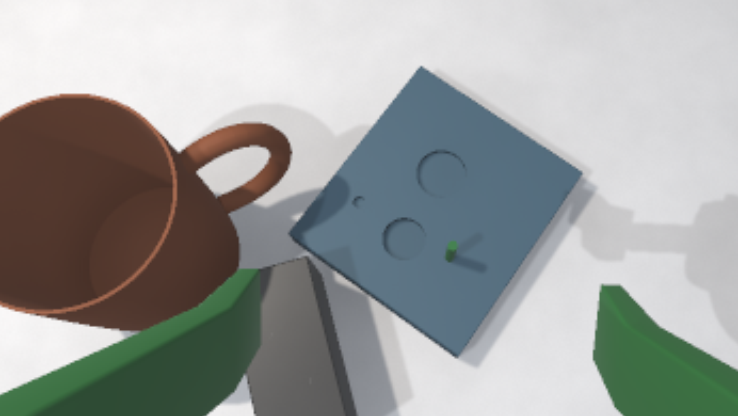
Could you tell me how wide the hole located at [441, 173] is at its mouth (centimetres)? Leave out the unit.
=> 2.5
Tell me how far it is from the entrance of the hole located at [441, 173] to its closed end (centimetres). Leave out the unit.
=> 0.4
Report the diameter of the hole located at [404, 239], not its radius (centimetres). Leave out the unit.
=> 2.1
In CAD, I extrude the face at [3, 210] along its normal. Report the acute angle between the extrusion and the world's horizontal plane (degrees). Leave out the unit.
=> 1
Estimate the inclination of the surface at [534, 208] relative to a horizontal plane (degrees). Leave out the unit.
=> 0
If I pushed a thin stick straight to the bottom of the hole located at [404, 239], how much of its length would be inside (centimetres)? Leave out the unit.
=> 0.5
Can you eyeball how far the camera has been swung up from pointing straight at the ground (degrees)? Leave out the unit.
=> 16
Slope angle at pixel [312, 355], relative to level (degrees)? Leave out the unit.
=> 0
